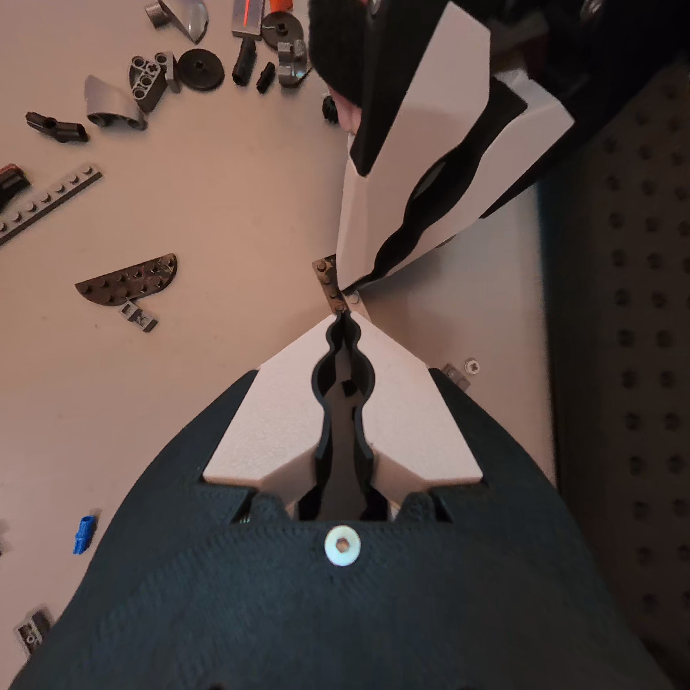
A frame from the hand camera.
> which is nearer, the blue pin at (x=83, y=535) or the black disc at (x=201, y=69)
Going with the blue pin.
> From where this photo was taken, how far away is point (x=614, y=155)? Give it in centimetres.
Maybe 16.4 cm.
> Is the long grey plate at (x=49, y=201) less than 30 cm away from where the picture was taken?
Yes
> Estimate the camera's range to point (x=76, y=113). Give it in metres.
About 0.153 m.
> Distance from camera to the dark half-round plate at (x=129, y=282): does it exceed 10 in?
No
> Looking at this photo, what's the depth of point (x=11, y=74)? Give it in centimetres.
Maybe 15.1 cm.
